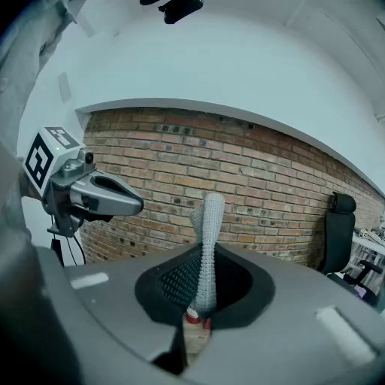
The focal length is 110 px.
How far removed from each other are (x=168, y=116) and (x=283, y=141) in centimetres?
76.6

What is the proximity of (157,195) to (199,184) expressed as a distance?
0.261 meters

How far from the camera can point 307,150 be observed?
0.549m

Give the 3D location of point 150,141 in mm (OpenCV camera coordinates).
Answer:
(-263, -313, 655)

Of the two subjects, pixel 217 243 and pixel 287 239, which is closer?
pixel 217 243

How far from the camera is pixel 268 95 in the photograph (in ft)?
1.363

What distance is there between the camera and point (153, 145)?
0.656 metres

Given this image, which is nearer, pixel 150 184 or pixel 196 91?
pixel 196 91

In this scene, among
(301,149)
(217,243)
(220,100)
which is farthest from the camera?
(301,149)

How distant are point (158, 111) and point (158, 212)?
64.2 cm

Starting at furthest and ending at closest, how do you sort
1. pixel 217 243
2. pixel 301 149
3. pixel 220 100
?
pixel 301 149
pixel 220 100
pixel 217 243

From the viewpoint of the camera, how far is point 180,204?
67.1cm

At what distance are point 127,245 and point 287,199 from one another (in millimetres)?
1152

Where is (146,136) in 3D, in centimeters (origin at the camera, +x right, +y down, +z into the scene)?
(-29.2, -34.5, 65.5)

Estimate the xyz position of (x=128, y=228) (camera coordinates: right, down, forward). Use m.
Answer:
(-0.441, 0.247, 0.723)

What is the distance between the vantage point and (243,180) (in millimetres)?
623

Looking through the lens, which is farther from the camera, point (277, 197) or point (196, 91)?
point (277, 197)

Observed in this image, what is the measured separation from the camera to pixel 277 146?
57.7 cm

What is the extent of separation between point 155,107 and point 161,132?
193 millimetres

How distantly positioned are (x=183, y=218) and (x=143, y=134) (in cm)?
57.6

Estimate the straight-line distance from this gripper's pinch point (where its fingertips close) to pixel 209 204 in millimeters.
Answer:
39

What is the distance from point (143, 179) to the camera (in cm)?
68.2

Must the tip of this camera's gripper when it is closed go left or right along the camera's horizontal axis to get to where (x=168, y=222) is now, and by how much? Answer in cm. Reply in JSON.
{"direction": "left", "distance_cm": 16.1}

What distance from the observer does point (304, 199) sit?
0.585 m

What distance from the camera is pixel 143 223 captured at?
70.6cm

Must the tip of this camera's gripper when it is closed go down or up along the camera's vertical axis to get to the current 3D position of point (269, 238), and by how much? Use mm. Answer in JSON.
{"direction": "down", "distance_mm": 270}

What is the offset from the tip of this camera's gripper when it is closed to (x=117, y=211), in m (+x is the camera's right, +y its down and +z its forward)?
(-0.121, -0.021, 0.049)
